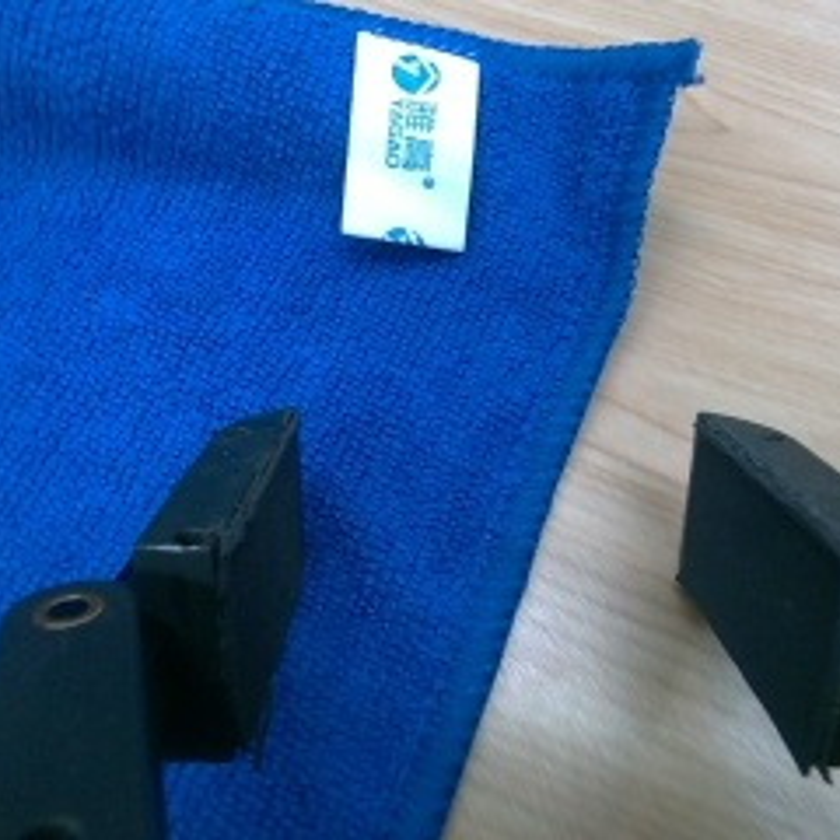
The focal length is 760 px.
The white label at pixel (x=411, y=124) is approximately 2.0 cm in width.
